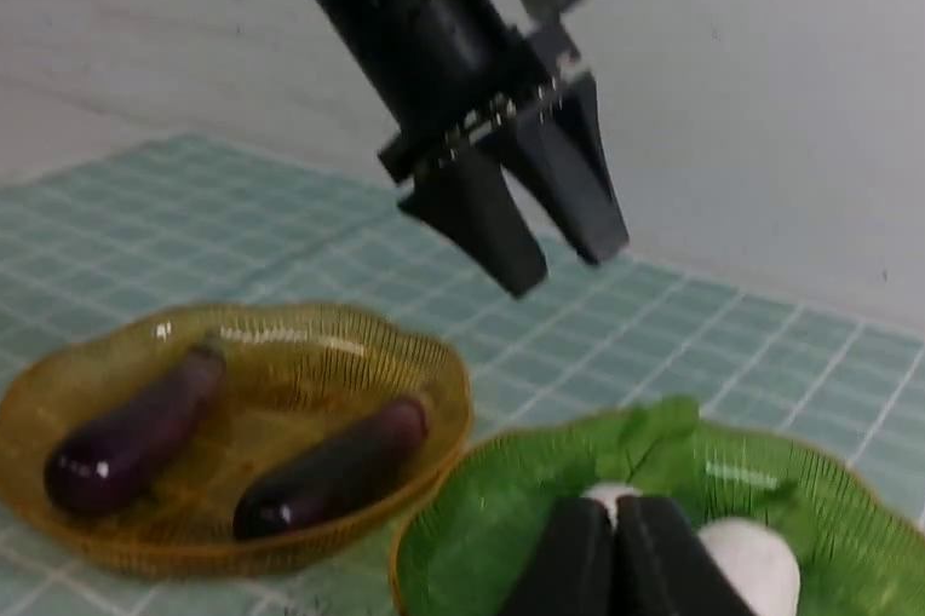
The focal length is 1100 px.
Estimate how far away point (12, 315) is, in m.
0.754
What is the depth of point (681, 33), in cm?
81.8
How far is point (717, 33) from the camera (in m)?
0.803
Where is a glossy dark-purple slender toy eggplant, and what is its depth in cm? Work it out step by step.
Pixel: (116, 452)
Edge pixels: (122, 404), (168, 465)
Size in the image = √((168 − 122)² + (465 − 404)²) = 76 px
Actual size ≈ 4.1 cm
Distance = focal length × actual size ÷ size in the image = 1100 × 4.1 ÷ 76 = 59.3 cm
